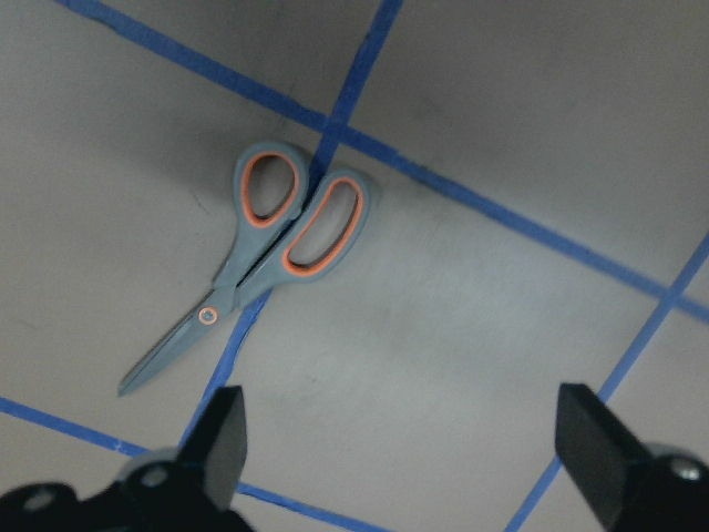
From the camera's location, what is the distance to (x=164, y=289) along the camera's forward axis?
30.5 centimetres

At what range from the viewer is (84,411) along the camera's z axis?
32.4 centimetres

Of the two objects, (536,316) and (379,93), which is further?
(536,316)

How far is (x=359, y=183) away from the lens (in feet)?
0.942

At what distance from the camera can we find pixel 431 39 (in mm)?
274

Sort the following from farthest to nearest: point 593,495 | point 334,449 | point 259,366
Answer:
point 334,449 → point 259,366 → point 593,495

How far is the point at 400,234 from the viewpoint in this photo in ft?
0.997

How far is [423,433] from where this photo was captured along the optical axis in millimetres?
346

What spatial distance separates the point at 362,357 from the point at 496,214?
12.0cm

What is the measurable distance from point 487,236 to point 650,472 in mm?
217

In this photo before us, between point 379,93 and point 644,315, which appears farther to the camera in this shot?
point 644,315

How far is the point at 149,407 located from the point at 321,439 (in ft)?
0.367

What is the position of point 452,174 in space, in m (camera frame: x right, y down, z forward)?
(0.051, -0.051, 0.295)

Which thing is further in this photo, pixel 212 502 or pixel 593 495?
pixel 593 495

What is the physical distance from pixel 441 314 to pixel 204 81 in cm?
18.9

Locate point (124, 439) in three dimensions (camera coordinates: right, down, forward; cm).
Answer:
(-15.3, 11.2, 33.2)

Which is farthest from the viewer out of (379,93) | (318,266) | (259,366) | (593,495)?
(259,366)

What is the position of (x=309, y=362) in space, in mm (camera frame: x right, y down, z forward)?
(-34, 62, 325)

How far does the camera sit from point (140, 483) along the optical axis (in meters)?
0.096

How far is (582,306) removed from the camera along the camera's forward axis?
1.070 ft

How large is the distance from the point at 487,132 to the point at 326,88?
0.093 m

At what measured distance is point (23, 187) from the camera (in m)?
0.282

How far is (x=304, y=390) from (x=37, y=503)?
24.4cm
